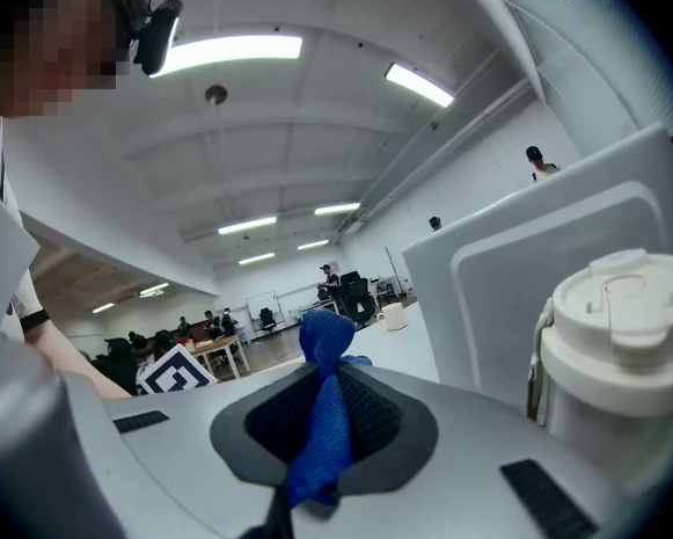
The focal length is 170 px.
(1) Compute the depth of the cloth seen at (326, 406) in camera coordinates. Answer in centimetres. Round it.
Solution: The camera is 8 cm from the cloth seen at (326, 406).
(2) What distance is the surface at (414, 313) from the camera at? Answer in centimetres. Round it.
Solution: About 76 cm from the camera.
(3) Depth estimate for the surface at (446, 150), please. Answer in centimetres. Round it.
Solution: Depth: 259 cm.
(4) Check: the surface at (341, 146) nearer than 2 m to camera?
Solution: no
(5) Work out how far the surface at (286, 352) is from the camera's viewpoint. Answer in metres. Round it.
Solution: The surface at (286, 352) sits about 3.39 m away.
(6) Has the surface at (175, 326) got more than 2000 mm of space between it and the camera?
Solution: yes
